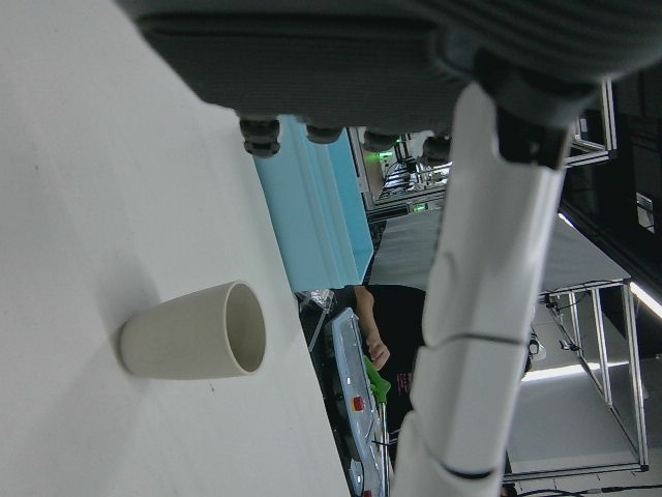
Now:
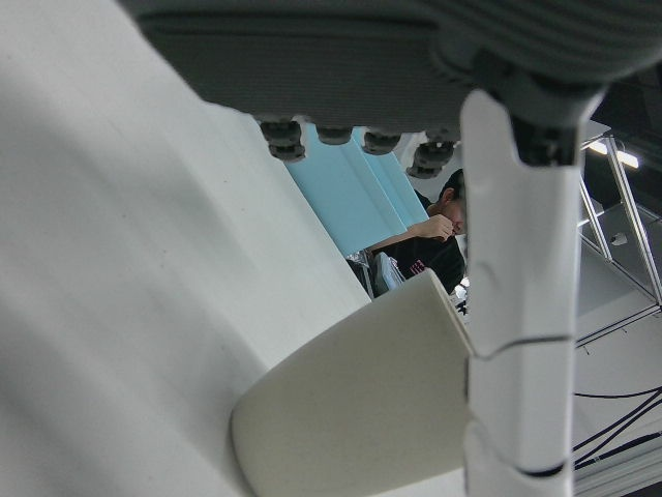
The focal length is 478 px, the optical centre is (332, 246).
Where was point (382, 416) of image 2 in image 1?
[183, 332]
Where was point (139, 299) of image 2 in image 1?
[107, 248]
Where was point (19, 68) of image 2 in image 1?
[97, 131]
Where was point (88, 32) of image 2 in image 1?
[146, 112]
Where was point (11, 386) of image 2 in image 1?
[40, 254]
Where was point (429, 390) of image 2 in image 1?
[203, 325]
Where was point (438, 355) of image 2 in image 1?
[212, 311]
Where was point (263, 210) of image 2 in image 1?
[223, 235]
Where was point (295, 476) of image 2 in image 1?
[141, 351]
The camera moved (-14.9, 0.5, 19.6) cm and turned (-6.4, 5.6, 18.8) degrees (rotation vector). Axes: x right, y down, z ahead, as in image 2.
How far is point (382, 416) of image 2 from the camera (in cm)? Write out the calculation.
Same point in image 1: (183, 332)
Lens distortion: small
With the camera's turn undone = (183, 332) rotated by (6.4, -5.6, -18.8) degrees = (162, 332)
Disparity in x = 162 − 382 = -220 px
Pixels from centre = 162 − 332 = -170 px
Depth = (focal length × move right − pixels from centre × move ahead) ÷ disparity = (478 × (-14.9) − (-170) × 19.6) ÷ (-220) = (-7122.2 − (-3332)) ÷ (-220) = -3790.2 ÷ (-220) = 17.2 cm
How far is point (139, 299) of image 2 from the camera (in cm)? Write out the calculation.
Same point in image 1: (107, 248)
Lens distortion: small
With the camera's turn undone = (107, 248) rotated by (6.4, -5.6, -18.8) degrees = (53, 278)
Disparity in x = 53 − 139 = -86 px
Pixels from centre = 53 − 332 = -279 px
Depth = (focal length × move right − pixels from centre × move ahead) ÷ disparity = (478 × (-14.9) − (-279) × 19.6) ÷ (-86) = (-7122.2 − (-5468.4)) ÷ (-86) = -1653.8 ÷ (-86) = 19.2 cm
